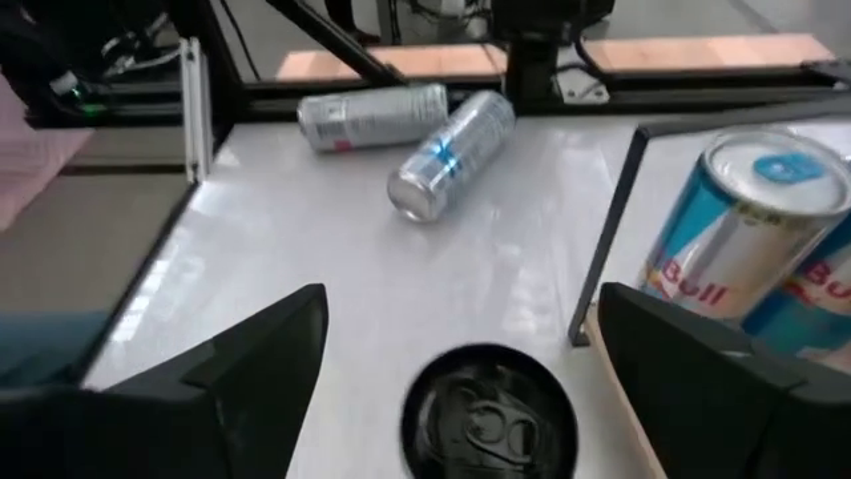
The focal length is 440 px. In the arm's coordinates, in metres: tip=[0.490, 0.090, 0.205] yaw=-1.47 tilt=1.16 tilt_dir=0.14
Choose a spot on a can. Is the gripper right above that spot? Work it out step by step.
Can: at (763, 201)
Going straight down, the gripper lands at: (465, 396)
Offset right in the picture ≈ 0.114 m
Offset up in the picture ≈ 0.058 m
Picture right, in the arm's axes = (cos(yaw), sin(yaw)) = (cos(-1.47), sin(-1.47)) = (0.101, -0.995)
Picture up, in the arm's axes = (-sin(yaw), cos(yaw)) = (0.995, 0.101)
Move = offset right × picture right + offset up × picture up = 0.114 × (0.101, -0.995) + 0.058 × (0.995, 0.101) = (0.069, -0.108) m
New position = tip + move = (0.490, 0.090) + (0.069, -0.108) = (0.559, -0.018) m
Length of the move = √(0.069² + (-0.108)²) = 0.128 m
Lined up (within 0.02 m)? 0.128 ≥ 0.02, so no
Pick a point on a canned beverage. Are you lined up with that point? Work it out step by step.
Canned beverage: at (388, 115)
Going straight down, the gripper lands at: (465, 396)
Offset right in the picture ≈ -0.056 m
Offset up in the picture ≈ 0.348 m
Picture right, in the arm's axes = (cos(yaw), sin(yaw)) = (cos(-1.47), sin(-1.47)) = (0.101, -0.995)
Picture up, in the arm's axes = (-sin(yaw), cos(yaw)) = (0.995, 0.101)
Move = offset right × picture right + offset up × picture up = -0.056 × (0.101, -0.995) + 0.348 × (0.995, 0.101) = (0.341, 0.091) m
New position = tip + move = (0.490, 0.090) + (0.341, 0.091) = (0.831, 0.181) m
Length of the move = √(0.341² + 0.091²) = 0.353 m
Lined up (within 0.02 m)? 0.353 ≥ 0.02, so no
